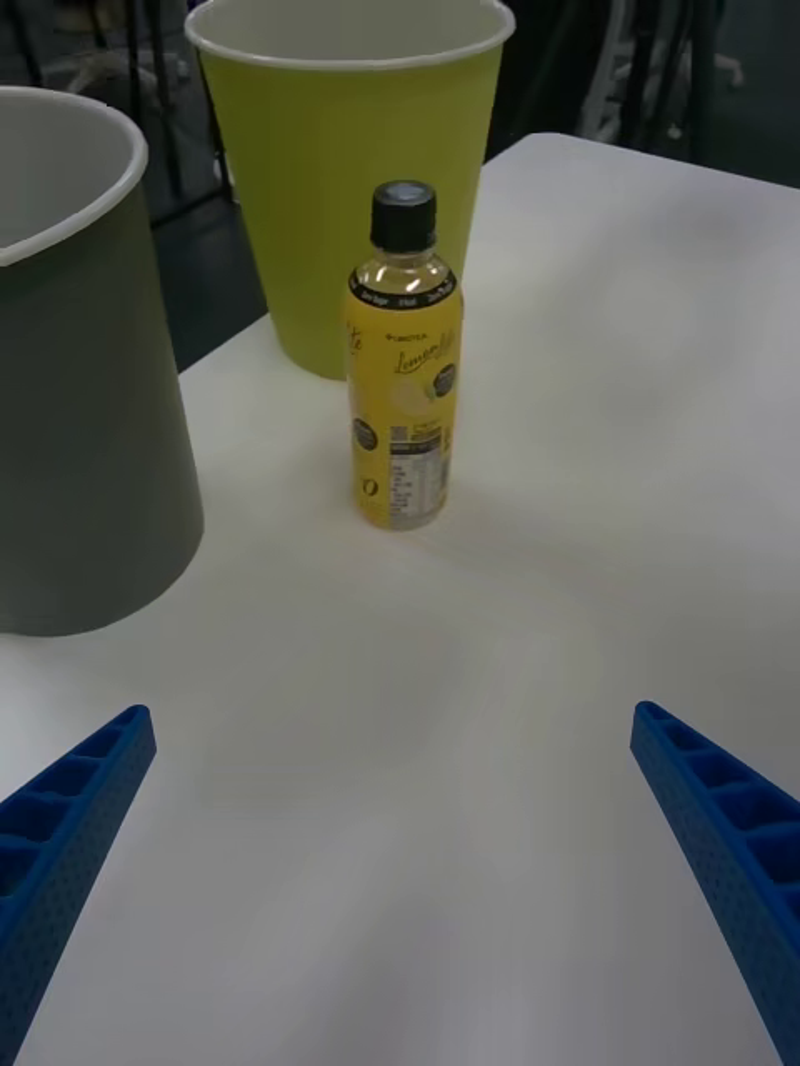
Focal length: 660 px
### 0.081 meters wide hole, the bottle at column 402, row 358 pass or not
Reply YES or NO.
YES

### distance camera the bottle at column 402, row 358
32.9 centimeters

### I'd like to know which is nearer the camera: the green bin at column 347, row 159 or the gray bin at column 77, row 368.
the gray bin

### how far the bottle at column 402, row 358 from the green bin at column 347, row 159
15.5 centimeters

